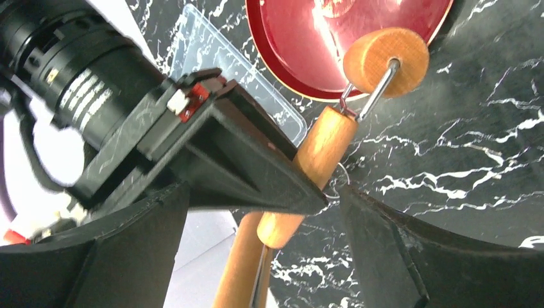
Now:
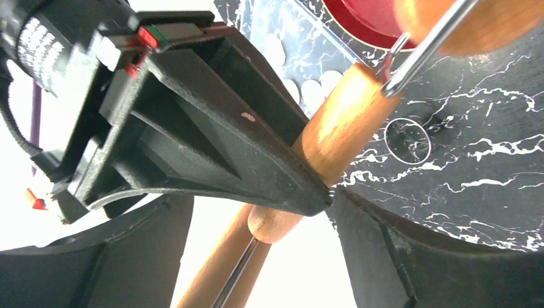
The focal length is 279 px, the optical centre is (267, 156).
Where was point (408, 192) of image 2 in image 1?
[328, 224]
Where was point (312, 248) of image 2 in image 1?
hidden
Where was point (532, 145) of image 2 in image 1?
[420, 181]
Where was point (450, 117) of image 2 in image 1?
[362, 158]
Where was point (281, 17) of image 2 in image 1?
[216, 60]
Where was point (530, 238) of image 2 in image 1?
hidden
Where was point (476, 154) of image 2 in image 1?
[382, 189]
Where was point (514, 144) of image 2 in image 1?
[408, 180]
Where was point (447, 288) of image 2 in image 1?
on the gripper
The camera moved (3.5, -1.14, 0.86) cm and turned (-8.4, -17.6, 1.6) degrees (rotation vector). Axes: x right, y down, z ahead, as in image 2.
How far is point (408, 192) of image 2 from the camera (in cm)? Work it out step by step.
In image 1: (328, 224)
Lens distortion: small
Without the rotation = (328, 224) rotated by (8.4, 17.6, -1.6) degrees = (426, 184)
Disparity in x = 426 - 408 = 18 px
Pixels from centre = 426 - 267 = 159 px
Depth = (focal length · move right - pixels from centre · move ahead) / disparity = (279 · 3.5 - 159 · 0.86) / 18 = (976.5 - 136.74) / 18 = 839.76 / 18 = 46.7 cm
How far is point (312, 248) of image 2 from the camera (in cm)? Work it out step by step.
In image 1: hidden, so can't triangulate
Depth by eye ≈ 72.1 cm
